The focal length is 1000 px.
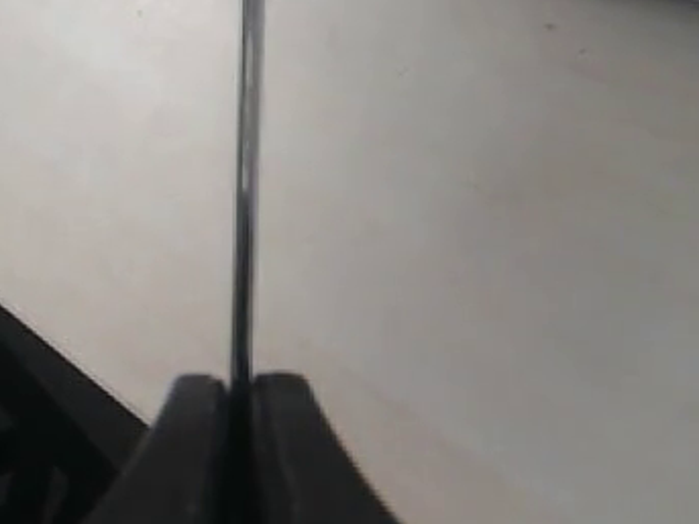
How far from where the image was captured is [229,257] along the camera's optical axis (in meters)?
0.257

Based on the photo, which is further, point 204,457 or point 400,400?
point 400,400

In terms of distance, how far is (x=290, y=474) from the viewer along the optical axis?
9.3 cm

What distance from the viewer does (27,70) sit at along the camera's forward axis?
11.42 inches

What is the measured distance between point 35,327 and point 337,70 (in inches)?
4.49

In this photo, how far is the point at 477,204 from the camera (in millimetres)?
231

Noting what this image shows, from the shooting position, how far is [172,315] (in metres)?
0.263

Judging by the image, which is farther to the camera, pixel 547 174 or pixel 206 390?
pixel 547 174

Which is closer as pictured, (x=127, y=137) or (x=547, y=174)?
(x=547, y=174)

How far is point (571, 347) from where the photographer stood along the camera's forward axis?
0.221 m

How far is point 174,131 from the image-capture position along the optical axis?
26.7 cm

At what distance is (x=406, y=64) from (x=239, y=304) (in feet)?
0.240

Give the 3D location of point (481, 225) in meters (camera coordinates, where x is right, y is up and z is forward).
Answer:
(0.030, 0.008, 0.231)

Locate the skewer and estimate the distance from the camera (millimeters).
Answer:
(249, 37), 259 millimeters

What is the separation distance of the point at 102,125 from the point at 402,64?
0.296 feet

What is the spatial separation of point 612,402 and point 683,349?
0.018 meters

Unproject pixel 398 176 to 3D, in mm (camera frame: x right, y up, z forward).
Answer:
(12, 20, 239)

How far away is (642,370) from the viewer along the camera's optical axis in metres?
0.215
